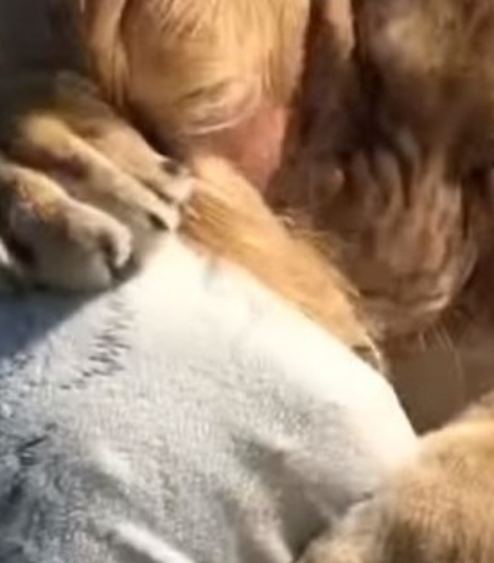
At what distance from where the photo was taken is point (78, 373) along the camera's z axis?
880mm

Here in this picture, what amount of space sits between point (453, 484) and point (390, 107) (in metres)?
0.18

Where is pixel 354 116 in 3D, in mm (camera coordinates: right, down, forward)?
(49, -75, 996)

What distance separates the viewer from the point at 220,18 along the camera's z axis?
3.02ft

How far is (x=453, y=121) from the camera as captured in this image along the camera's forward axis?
1.01 m

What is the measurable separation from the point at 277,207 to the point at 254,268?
0.22ft

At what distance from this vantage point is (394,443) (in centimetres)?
90

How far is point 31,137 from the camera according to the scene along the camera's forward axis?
0.93m

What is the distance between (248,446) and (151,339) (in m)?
0.06

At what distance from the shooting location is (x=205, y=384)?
2.85 ft

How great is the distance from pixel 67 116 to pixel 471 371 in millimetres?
234

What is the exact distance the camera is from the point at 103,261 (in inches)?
34.7

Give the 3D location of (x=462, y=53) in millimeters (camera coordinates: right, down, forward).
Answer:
(98, -103, 998)

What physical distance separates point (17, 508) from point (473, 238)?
0.27m

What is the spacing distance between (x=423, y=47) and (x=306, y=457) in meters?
0.22

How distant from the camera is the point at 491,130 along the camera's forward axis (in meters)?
1.01

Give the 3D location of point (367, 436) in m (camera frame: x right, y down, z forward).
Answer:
(0.05, 0.06, 0.89)

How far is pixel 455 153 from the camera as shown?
1.01 m
